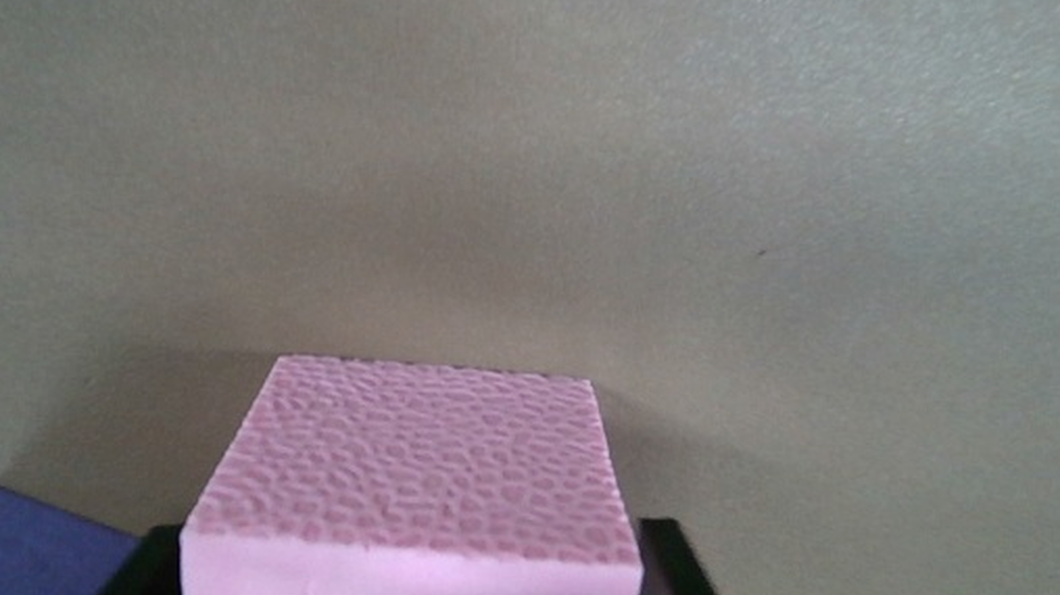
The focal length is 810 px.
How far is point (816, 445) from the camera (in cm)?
16.2
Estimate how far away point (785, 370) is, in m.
0.158
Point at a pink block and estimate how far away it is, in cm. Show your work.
Pixel: (412, 566)
Edges: (182, 551), (635, 551)
Size in the image = 635 - 182 = 453 px
Physical size ~ 6.2 cm
Distance = focal length * physical size / size in the image = 810 * 6.2 / 453 = 11.1 cm
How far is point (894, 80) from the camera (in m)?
0.144
